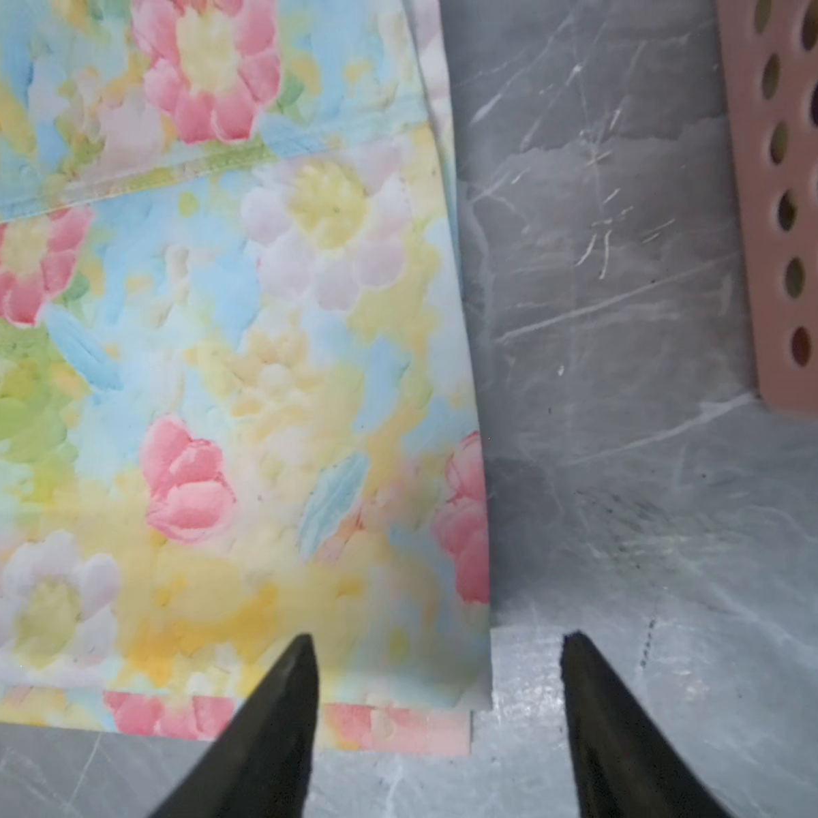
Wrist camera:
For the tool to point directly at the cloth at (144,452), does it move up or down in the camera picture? up
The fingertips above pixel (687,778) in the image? yes
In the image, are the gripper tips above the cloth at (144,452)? no
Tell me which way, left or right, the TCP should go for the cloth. left
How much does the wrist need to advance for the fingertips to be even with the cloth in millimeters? 52 mm
